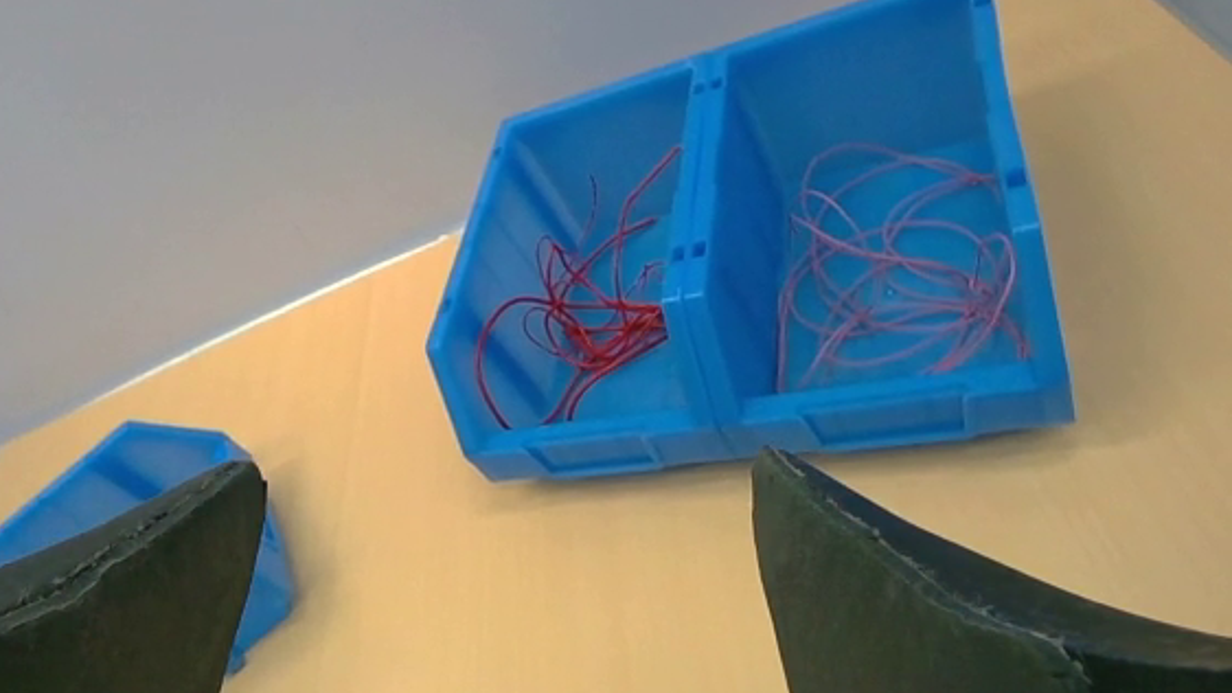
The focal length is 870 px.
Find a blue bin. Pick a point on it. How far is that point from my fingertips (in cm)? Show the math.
Where the fingertips would meet: pixel (504, 475), depth ≈ 14.9 cm
Blue bin: pixel (897, 71), depth ≈ 49.2 cm
Ahead = object depth - fingertip depth = 49.2 - 14.9 = 34.3 cm
Right of the fingertips ≈ 21.3 cm
Down from the fingertips ≈ -18.6 cm
Distance = √(ahead² + right² + down²) = √(34.3² + 21.3² + (-18.6)²) = 44.5 cm
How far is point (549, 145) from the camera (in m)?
0.580
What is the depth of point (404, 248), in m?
0.773
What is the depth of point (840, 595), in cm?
10.6
